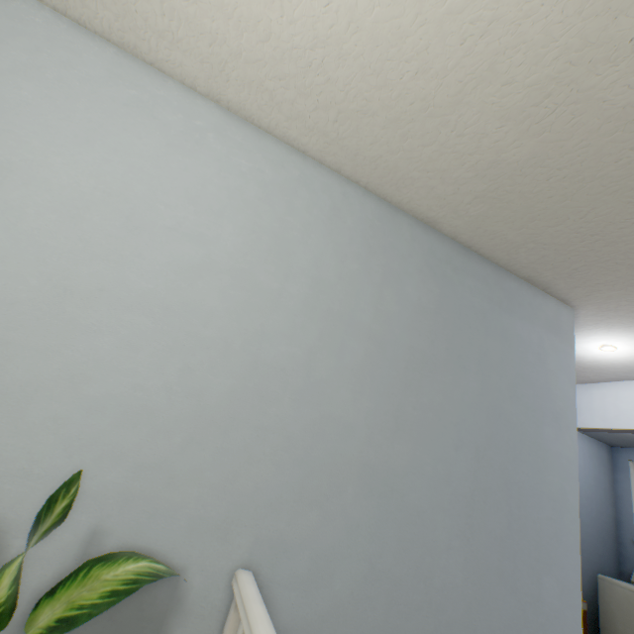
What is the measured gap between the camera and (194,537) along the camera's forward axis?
994mm

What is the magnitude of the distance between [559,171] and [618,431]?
2.53m

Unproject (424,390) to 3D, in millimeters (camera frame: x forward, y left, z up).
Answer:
(1454, -493, -339)

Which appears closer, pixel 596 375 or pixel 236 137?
pixel 236 137

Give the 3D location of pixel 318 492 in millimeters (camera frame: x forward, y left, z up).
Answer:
(1164, -5, -646)

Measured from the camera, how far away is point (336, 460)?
1221 mm

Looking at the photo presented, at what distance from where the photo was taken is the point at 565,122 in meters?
1.14

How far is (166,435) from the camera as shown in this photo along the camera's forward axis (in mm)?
1043

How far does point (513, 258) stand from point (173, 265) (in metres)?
1.77

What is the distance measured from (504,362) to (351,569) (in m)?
1.23

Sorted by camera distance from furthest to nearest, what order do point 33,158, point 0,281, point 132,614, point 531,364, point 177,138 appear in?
1. point 531,364
2. point 177,138
3. point 33,158
4. point 0,281
5. point 132,614

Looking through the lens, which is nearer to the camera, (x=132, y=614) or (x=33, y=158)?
(x=132, y=614)

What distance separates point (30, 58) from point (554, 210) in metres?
2.27

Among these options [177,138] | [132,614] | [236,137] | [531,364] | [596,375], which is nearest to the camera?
[132,614]

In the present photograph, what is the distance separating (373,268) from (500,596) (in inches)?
58.6

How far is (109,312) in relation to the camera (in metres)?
1.08

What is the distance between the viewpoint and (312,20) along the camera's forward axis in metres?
1.09

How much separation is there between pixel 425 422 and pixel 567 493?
0.90 metres

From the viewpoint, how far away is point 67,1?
4.17ft

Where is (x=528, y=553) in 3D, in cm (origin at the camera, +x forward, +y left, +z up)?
(141, -94, -105)

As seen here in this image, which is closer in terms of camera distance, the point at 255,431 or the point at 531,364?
the point at 255,431

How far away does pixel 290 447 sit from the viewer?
1.17 m

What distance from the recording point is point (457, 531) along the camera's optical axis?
132cm
